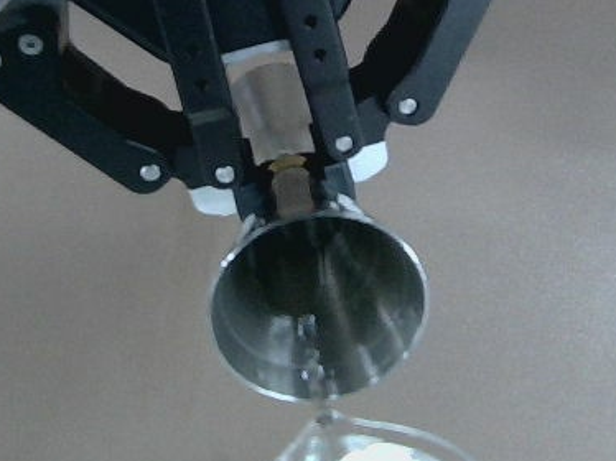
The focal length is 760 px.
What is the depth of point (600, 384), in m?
0.395
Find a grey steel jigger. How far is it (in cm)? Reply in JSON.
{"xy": [318, 298], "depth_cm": 17.9}
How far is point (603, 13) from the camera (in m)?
0.358
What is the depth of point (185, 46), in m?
0.164
